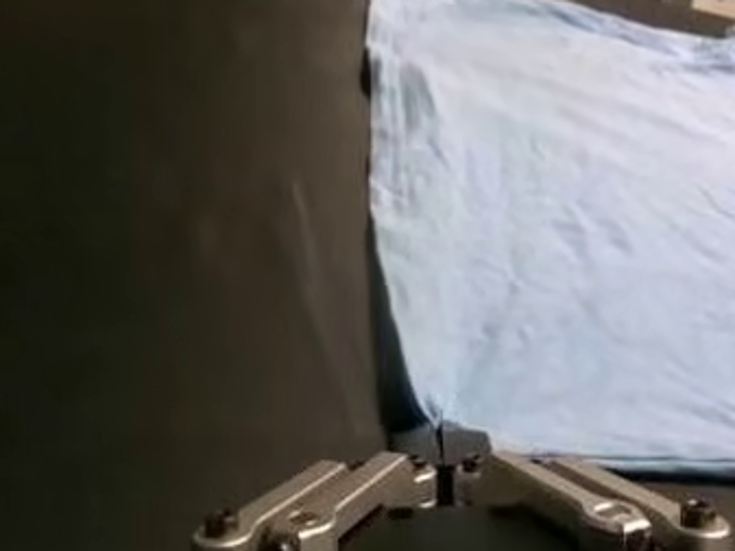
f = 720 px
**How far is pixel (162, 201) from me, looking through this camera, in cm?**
29.4 centimetres

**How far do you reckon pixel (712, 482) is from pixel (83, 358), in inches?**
8.7 inches

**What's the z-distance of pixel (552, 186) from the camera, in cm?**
35.5 centimetres

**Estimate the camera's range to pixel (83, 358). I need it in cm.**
23.3 centimetres

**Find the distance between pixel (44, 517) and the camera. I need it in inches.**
7.7 inches

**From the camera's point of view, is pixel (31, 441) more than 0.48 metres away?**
No

